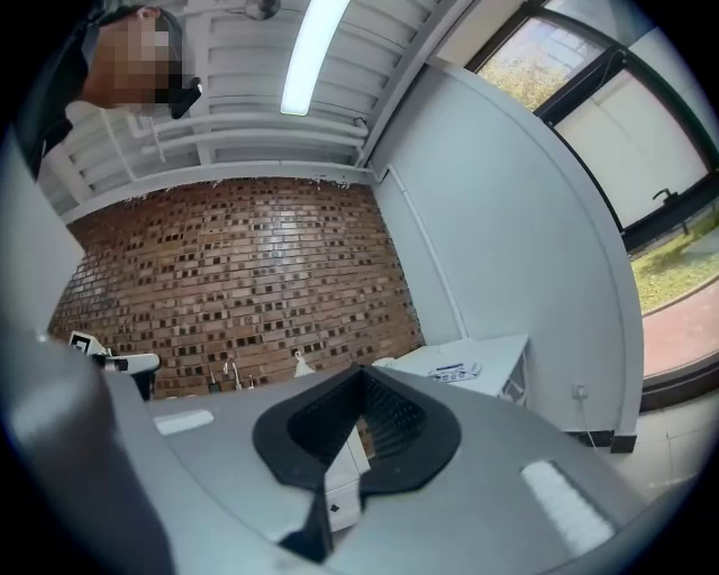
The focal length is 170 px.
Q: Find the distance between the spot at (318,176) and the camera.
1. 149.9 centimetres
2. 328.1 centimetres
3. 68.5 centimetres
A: 1.
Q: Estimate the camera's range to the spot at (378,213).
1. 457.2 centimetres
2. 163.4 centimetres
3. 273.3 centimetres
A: 2.
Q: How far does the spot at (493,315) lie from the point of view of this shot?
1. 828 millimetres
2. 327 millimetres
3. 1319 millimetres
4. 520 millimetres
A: 1.
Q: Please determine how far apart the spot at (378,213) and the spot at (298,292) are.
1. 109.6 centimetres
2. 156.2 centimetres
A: 1.
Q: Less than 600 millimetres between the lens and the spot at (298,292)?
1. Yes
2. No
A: 2.
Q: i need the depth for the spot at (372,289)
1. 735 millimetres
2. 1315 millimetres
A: 2.
